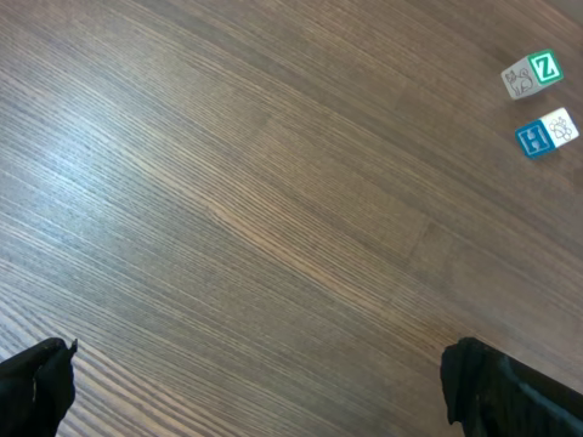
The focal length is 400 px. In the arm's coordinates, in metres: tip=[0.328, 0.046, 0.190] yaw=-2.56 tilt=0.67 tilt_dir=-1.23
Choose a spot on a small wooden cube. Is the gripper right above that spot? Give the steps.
Small wooden cube: pixel (533, 73)
Spot straight below the gripper: (211, 315)
Gap right in the picture ≈ 0.282 m
Gap up in the picture ≈ 0.214 m
Picture right, in the arm's axes = (cos(yaw), sin(yaw)) = (cos(-2.56), sin(-2.56)) = (-0.836, -0.549)
Picture up, in the arm's axes = (-sin(yaw), cos(yaw)) = (0.549, -0.836)
Move = gap right × picture right + gap up × picture up = 0.282 × (-0.836, -0.549) + 0.214 × (0.549, -0.836) = (-0.118, -0.334) m
New position = tip + move = (0.328, 0.046) + (-0.118, -0.334) = (0.210, -0.288) m
Length of the move = √((-0.118)² + (-0.334)²) = 0.354 m
Lined up (within 0.02 m)? 0.354 ≥ 0.02, so no
